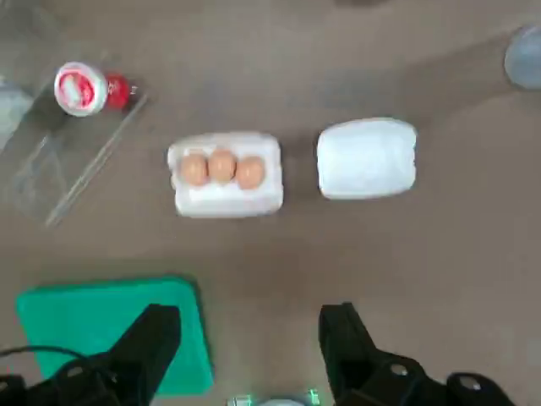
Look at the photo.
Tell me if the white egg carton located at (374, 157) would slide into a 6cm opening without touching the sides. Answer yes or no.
No.
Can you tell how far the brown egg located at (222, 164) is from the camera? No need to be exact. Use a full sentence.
The brown egg located at (222, 164) has a depth from the camera of 50cm.
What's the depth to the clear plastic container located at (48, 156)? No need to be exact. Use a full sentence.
The camera depth at the clear plastic container located at (48, 156) is 53cm.
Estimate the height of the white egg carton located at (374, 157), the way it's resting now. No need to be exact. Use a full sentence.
As it sits, the white egg carton located at (374, 157) is 3cm tall.
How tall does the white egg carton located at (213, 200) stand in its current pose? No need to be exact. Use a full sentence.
The white egg carton located at (213, 200) stands 3cm high.
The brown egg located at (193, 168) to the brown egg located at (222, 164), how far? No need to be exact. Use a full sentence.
Between the brown egg located at (193, 168) and the brown egg located at (222, 164), the distance is 4cm.
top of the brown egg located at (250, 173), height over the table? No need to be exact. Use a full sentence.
The top of the brown egg located at (250, 173) is 3cm above the table.
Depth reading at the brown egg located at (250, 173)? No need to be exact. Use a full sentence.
Seen from the camera, the brown egg located at (250, 173) lies at a depth of 50cm.
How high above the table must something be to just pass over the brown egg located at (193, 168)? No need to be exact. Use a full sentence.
The top of the brown egg located at (193, 168) is 3cm above the table.
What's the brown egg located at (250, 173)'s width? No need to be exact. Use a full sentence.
The estimated width of the brown egg located at (250, 173) is 4cm.
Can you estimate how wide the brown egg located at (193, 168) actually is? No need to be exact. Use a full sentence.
The width of the brown egg located at (193, 168) is 4cm.
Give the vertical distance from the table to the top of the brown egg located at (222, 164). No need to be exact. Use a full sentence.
The top of the brown egg located at (222, 164) is 3cm above the table.
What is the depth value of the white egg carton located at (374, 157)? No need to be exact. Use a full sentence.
The camera's distance to the white egg carton located at (374, 157) comes out to 50cm.
